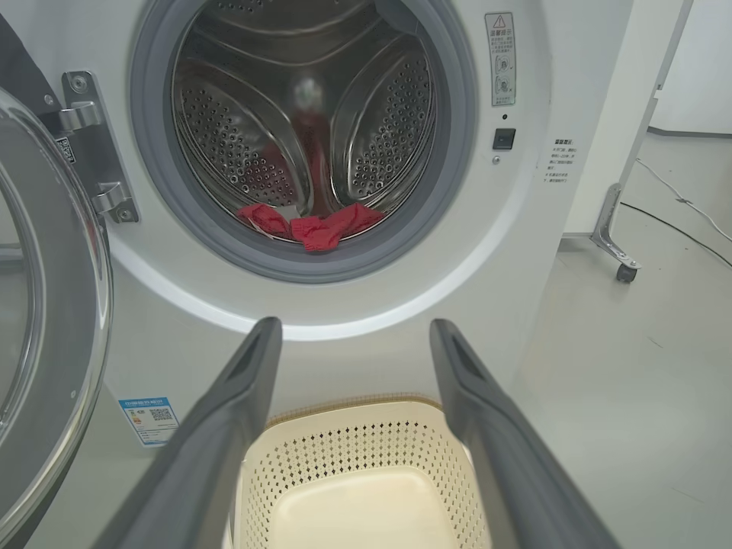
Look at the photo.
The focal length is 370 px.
The depth of the drum seen at 233,130 is sixty-nine centimetres.
Of the two, pixel 614,442 and pixel 295,388, the farther is pixel 614,442.
The estimated depth of pixel 514,359 from the camera is fifty-four centimetres.
Of pixel 645,162 and pixel 630,492, the more distant from the viewpoint is pixel 645,162.
Checking pixel 672,476 against pixel 434,171, the one with less depth is pixel 434,171.
